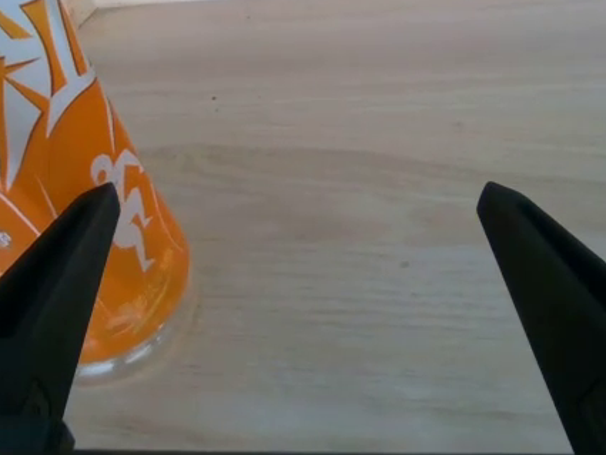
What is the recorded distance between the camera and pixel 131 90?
30.9cm

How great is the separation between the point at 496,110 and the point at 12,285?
0.258m

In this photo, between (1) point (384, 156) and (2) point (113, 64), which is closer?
(1) point (384, 156)

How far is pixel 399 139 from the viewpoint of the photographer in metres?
0.255

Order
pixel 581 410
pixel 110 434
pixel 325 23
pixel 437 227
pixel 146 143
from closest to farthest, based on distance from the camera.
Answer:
1. pixel 581 410
2. pixel 110 434
3. pixel 437 227
4. pixel 146 143
5. pixel 325 23

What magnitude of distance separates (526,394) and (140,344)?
0.434ft

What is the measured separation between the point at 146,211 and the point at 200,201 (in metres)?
0.095

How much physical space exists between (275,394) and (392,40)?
0.265 metres

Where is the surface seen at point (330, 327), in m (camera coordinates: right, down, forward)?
(0.010, 0.038, 0.179)

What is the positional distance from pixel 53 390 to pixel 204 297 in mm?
111

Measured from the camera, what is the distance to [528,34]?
32.4cm

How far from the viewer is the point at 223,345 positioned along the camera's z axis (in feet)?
0.574

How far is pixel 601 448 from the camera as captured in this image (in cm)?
8.0

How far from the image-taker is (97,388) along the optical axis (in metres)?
0.165

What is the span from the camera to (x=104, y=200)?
0.361ft

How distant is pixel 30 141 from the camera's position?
9.8 centimetres

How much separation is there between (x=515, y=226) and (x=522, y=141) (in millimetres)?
163

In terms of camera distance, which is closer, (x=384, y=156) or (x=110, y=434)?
(x=110, y=434)

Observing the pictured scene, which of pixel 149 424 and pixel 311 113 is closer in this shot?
pixel 149 424

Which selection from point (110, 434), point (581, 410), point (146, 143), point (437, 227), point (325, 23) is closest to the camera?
point (581, 410)

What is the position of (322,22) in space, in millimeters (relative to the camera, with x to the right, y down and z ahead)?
(15, -159, 358)

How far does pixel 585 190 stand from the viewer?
0.221 metres

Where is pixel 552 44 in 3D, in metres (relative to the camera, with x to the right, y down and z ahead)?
(0.162, -0.120, 0.312)
